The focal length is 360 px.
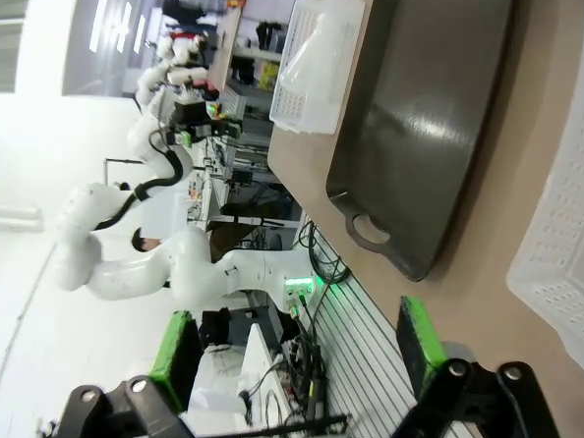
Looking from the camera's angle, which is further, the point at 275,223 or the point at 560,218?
the point at 275,223

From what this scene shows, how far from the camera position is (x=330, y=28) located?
561 millimetres

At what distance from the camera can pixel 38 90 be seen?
3.04m

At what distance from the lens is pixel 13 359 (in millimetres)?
2177

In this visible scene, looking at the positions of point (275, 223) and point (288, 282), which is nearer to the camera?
point (288, 282)

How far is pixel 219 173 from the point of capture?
9.751 ft

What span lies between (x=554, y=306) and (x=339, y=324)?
0.69 metres

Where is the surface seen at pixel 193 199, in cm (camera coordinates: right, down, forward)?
(-84.6, -16.7, 298.1)

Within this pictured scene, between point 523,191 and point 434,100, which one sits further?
point 434,100

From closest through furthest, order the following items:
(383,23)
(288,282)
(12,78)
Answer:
(383,23), (288,282), (12,78)

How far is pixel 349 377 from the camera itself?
0.79 metres

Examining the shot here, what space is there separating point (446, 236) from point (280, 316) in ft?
2.52

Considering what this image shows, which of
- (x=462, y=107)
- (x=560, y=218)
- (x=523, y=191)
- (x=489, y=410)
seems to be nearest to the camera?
(x=489, y=410)

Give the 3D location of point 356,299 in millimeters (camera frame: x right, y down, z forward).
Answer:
(147, 183, 794)

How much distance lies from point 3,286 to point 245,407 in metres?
3.14

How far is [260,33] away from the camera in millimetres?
3759

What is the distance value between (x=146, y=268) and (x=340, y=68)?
2.124ft

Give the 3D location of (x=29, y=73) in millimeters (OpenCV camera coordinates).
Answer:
(-2855, -1618, 2913)

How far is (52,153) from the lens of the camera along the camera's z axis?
337.1 centimetres

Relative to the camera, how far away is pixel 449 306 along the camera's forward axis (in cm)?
35.8

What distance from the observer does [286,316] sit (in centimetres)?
104.7

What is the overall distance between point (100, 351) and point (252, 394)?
212.2 cm

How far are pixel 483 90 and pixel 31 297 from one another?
12.506ft
